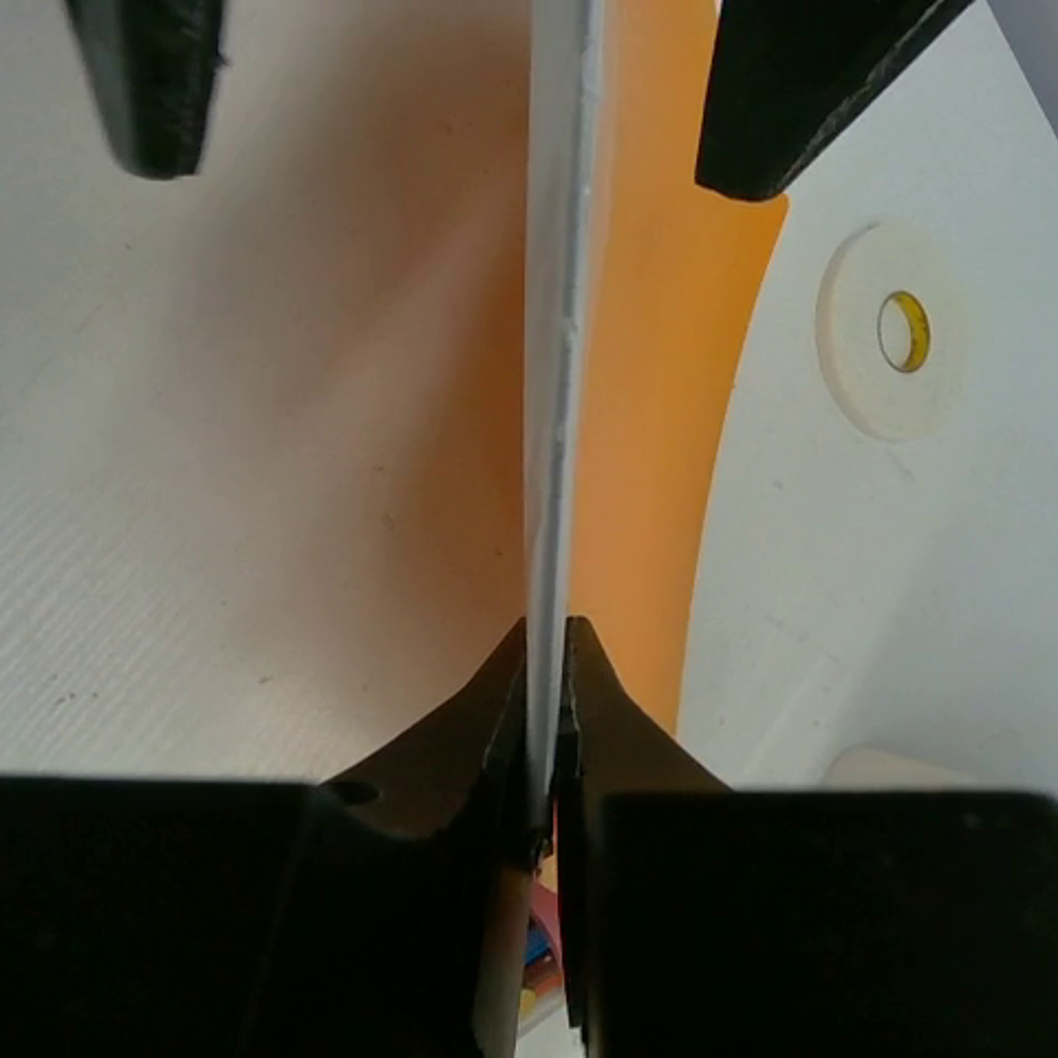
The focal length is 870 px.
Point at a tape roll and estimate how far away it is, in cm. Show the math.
Pixel: (889, 318)
Edge pixels: (890, 221), (890, 439)
Apparent size = 439 - 221 = 218 px
Physical size ≈ 11.1 cm
Distance = focal length × physical size / apparent size = 870 × 11.1 / 218 = 44.3 cm
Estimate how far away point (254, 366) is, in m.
0.278
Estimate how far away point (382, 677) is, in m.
0.304
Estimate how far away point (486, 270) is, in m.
0.321
